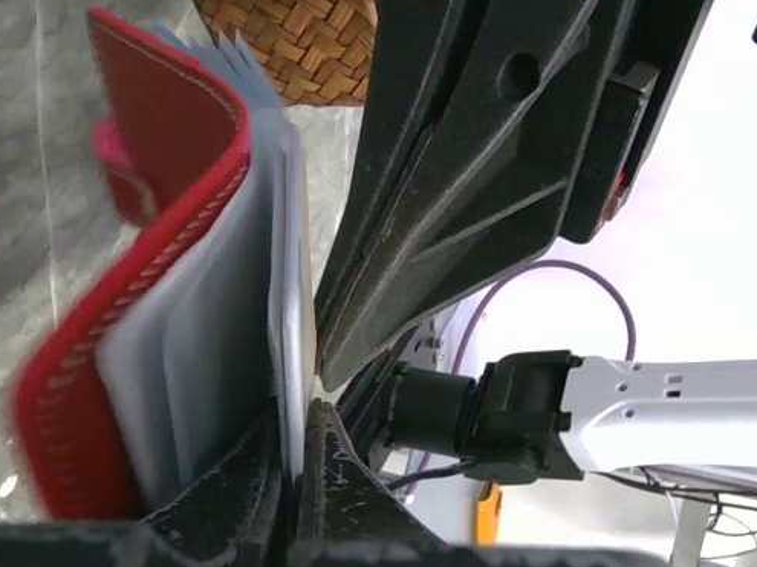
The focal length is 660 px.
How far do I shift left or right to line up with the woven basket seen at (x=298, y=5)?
0.3 in to the left
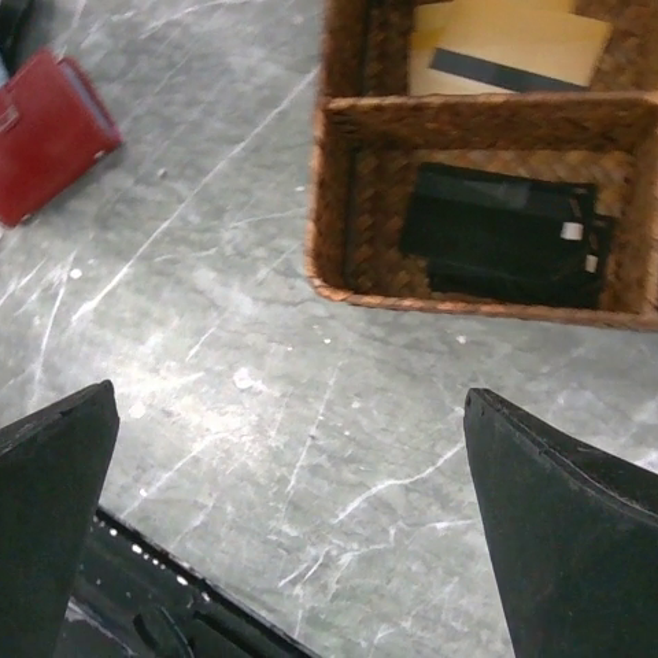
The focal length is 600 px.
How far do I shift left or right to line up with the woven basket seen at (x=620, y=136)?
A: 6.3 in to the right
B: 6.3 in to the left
A
